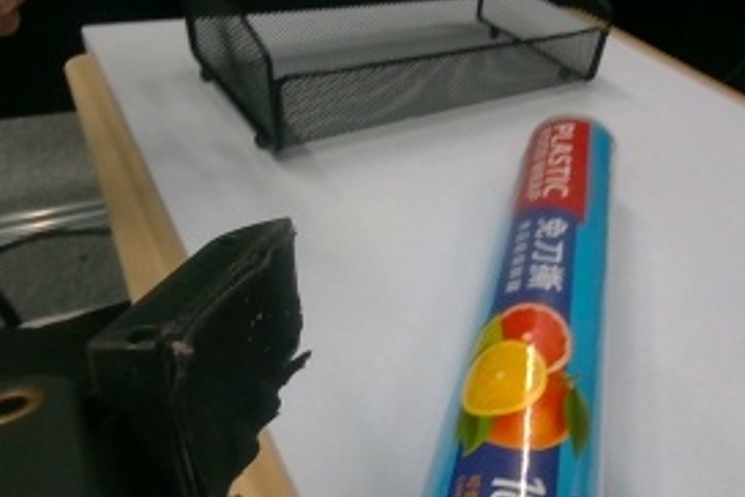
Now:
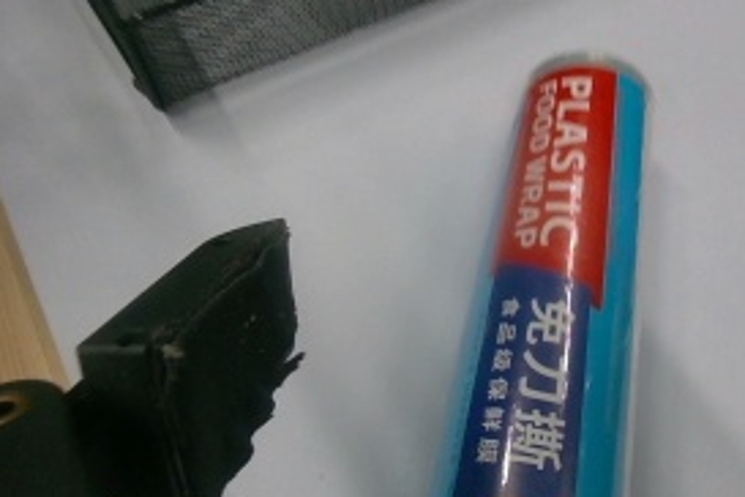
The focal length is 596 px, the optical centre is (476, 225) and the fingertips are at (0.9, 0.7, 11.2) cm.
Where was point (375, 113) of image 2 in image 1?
[420, 166]
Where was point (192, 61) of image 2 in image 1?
[297, 120]
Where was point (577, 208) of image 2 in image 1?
[567, 179]
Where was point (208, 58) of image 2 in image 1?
[307, 121]
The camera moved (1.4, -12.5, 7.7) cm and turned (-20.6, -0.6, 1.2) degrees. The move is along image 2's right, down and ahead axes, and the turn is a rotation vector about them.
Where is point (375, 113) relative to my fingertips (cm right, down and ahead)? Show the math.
Same point in image 1: (420, 166)
Lens distortion: small
Without the rotation = (420, 166) rotated by (20.6, 0.6, -1.2) degrees = (417, -67)
Parallax in y = -67 − 113 = -180 px
Pixels from centre = -67 − 225 = -292 px
Depth = (focal length × move down − pixels from centre × move ahead) ÷ parallax = (596 × (-12.5) − (-292) × 7.7) ÷ (-180) = (-7450 − (-2248.4)) ÷ (-180) = -5201.6 ÷ (-180) = 28.9 cm
Right of the camera = (x − centre x) × depth ÷ focal length = (375 − 476) × 28.9 ÷ 596 = -4.9 cm
Down from the camera = (y − centre y) × depth ÷ focal length = (113 − 225) × 28.9 ÷ 596 = -5.4 cm
Offset = (right, down, depth) − fingertips = (-4.9, -5.4, 28.9) − (0.9, 0.7, 11.2) = (-5.8, -6.1, 17.7) cm
Between the fingers? no
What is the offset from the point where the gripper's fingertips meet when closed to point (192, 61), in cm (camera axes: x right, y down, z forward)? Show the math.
Same point in image 1: (297, 120)
Lens distortion: small
Without the rotation = (297, 120) rotated by (20.6, 0.6, -1.2) degrees = (274, -122)
Parallax in y = -122 − 61 = -183 px
Pixels from centre = -122 − 225 = -347 px
Depth = (focal length × move down − pixels from centre × move ahead) ÷ parallax = (596 × (-12.5) − (-347) × 7.7) ÷ (-183) = (-7450 − (-2671.9)) ÷ (-183) = -4778.1 ÷ (-183) = 26.1 cm
Right of the camera ≈ -12.6 cm
Down from the camera ≈ -7.3 cm
Offset = (right, down, depth) − fingertips = (-12.6, -7.3, 26.1) − (0.9, 0.7, 11.2) = (-13.5, -8.0, 14.9) cm
Between the fingers? no
